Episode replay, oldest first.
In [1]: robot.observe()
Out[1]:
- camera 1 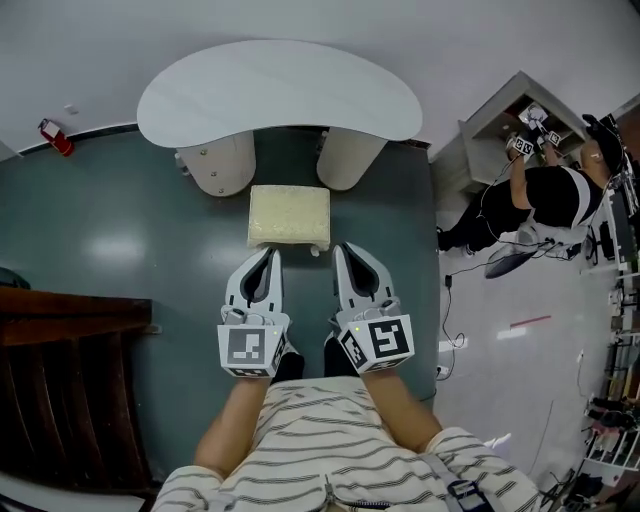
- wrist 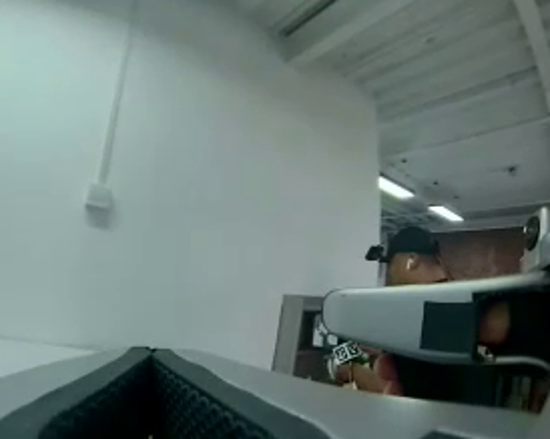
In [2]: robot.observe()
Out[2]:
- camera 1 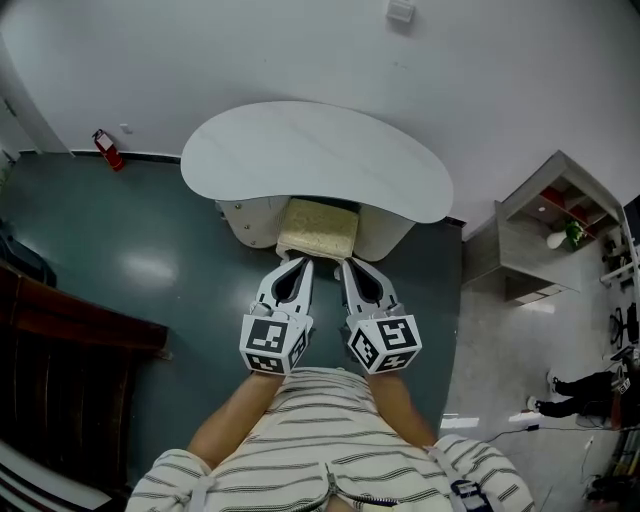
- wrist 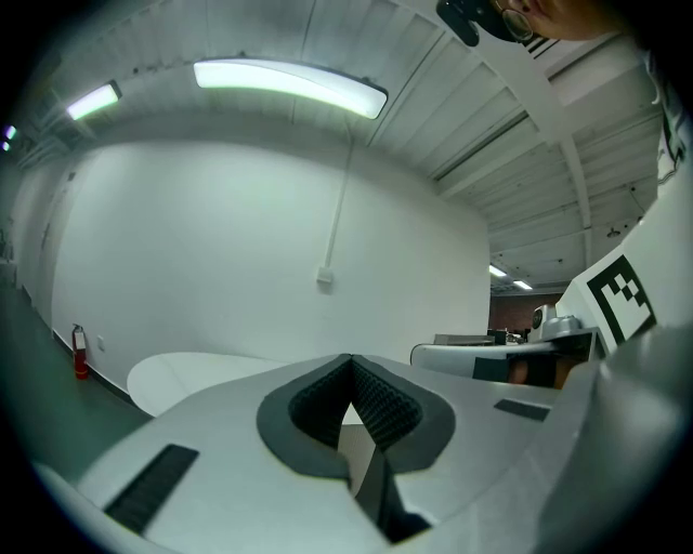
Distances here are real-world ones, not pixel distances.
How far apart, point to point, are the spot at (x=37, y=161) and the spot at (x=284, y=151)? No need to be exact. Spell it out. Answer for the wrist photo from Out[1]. One hundred twenty-four centimetres
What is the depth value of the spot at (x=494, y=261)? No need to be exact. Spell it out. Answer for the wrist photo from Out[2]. Two hundred eighty-eight centimetres
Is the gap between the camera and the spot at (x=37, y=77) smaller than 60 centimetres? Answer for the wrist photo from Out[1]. No
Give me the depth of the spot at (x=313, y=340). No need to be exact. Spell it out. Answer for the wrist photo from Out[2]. One hundred eight centimetres
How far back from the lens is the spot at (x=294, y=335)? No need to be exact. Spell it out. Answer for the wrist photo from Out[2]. One hundred four centimetres
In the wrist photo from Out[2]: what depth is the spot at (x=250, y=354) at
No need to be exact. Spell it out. Ninety-three centimetres
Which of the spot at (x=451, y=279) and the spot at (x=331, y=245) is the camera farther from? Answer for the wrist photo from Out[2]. The spot at (x=451, y=279)
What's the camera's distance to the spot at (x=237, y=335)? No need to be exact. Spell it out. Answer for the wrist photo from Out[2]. Ninety-two centimetres
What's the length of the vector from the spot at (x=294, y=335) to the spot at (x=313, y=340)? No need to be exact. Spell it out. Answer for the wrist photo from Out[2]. Fourteen centimetres
